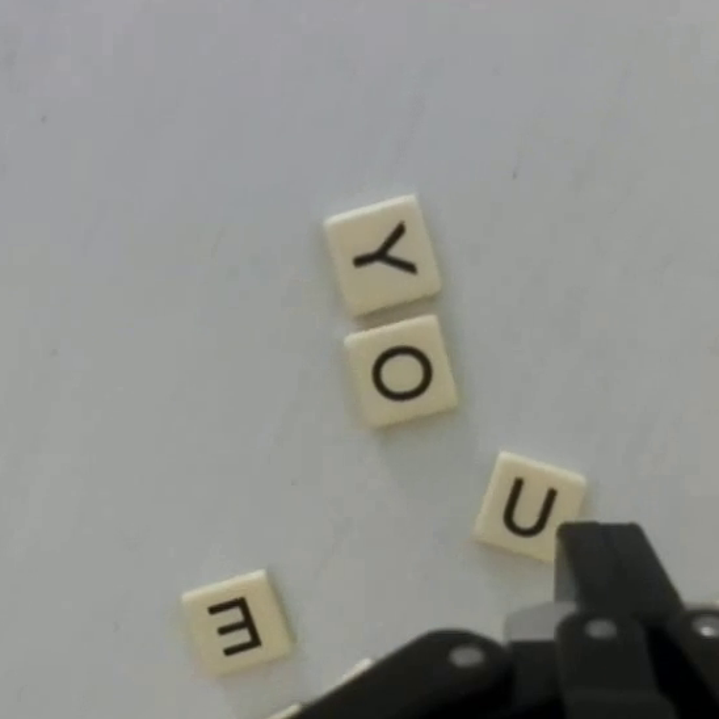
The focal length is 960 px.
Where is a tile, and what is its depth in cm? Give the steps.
Location: (378, 232)
Opposite edges: (368, 207), (396, 305)
Size in pixels = sqrt((396 - 368)^2 + (305 - 207)^2) = 102 px
Physical size ≈ 1.9 cm
Depth = focal length * physical size / size in pixels = 960 * 1.9 / 102 = 17.9 cm
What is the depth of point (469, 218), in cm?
18.2
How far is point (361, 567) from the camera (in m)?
0.20
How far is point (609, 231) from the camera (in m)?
0.18
